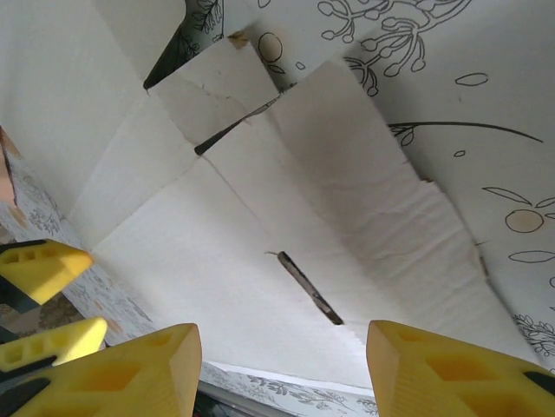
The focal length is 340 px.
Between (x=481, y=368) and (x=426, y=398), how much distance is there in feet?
0.054

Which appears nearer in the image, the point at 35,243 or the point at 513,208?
the point at 513,208

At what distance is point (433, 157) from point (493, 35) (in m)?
0.033

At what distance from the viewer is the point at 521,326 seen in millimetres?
111

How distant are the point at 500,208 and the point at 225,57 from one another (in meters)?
0.092

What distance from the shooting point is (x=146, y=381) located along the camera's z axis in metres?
0.063

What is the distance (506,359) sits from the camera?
0.221 ft

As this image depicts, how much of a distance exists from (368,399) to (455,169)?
6.25 inches

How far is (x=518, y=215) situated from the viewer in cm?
9.2

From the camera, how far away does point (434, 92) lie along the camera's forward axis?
0.087 meters

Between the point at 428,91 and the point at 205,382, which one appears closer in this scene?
the point at 428,91

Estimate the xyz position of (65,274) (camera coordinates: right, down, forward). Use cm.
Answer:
(-17.7, 5.4, 27.7)

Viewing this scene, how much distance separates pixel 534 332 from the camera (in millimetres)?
110

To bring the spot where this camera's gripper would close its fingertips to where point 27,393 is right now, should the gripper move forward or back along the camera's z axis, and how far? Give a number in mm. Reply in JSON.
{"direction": "back", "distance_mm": 33}

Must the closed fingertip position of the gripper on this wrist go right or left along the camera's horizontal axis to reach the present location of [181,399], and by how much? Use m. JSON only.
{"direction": "left", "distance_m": 0.024}

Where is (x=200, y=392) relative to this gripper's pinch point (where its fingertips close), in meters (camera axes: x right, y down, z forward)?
(-0.103, 0.201, 0.339)

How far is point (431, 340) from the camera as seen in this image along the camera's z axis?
76 millimetres

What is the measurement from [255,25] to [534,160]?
8.7cm

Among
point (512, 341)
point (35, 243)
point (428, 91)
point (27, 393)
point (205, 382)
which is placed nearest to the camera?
point (27, 393)

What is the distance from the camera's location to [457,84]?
8.3 cm

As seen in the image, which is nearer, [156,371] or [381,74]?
[156,371]

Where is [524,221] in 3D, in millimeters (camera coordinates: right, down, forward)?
(67, 4, 92)

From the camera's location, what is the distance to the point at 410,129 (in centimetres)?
9.6

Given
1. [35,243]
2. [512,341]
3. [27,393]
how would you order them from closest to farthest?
[27,393]
[512,341]
[35,243]

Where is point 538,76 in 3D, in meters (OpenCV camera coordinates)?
(0.057, -0.029, 0.074)

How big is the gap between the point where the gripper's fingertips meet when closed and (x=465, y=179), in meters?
0.067
